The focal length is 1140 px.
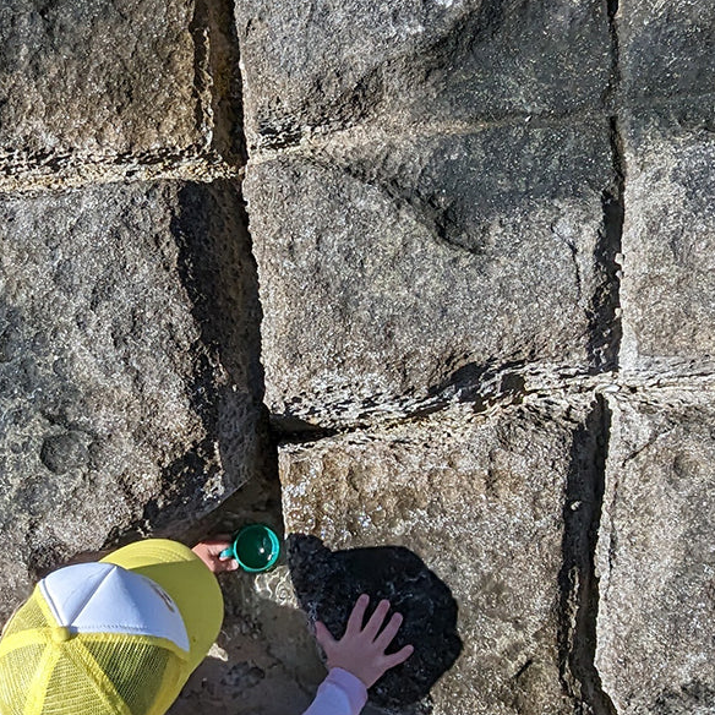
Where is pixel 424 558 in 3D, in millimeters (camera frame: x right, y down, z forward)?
(93, 285, 1607)

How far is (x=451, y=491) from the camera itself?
159 cm

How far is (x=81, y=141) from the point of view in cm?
157

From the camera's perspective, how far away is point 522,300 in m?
1.54

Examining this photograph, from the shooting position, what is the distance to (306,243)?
156 centimetres

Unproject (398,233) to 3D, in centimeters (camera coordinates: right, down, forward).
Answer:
(5, -16, 155)

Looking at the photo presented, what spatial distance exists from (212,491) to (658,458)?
0.61 meters

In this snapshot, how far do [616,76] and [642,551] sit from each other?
638 mm

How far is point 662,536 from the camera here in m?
1.56

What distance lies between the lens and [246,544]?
5.75 feet

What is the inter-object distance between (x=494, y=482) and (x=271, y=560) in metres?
0.40

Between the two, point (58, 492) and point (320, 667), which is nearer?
point (58, 492)

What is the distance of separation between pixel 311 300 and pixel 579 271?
0.36 m

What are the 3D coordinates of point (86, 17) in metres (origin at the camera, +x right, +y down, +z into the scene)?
(-0.37, -0.47, 1.58)

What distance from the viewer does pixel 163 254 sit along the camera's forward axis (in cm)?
153

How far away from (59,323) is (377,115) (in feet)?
1.70

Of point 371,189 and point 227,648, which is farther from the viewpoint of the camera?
point 227,648

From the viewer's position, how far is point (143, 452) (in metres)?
1.51

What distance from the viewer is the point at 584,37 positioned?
1.56m

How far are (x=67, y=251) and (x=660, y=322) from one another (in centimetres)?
80
